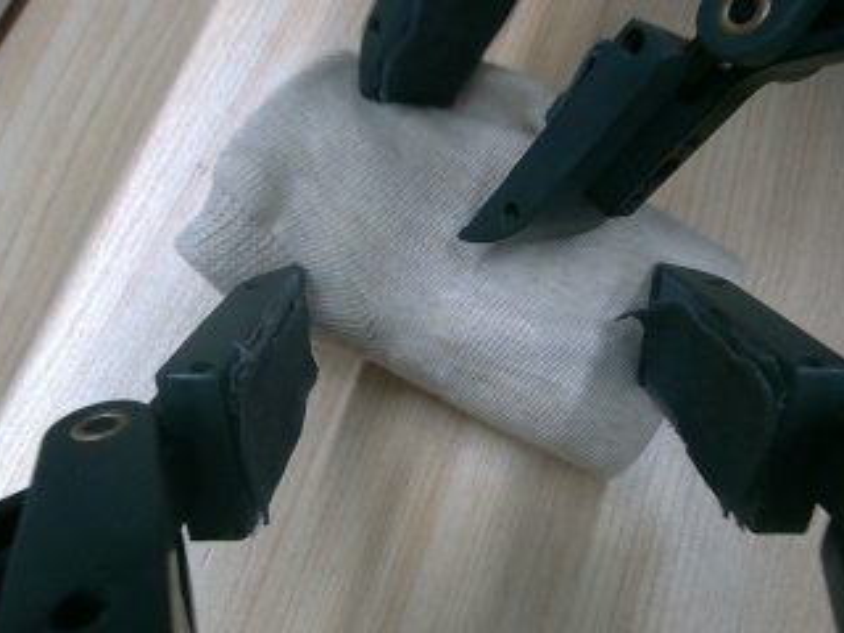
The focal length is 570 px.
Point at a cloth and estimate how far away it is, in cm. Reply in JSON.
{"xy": [354, 178], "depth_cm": 9.5}
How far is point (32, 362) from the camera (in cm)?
12.0
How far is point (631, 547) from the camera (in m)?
0.11
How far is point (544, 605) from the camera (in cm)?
10.9
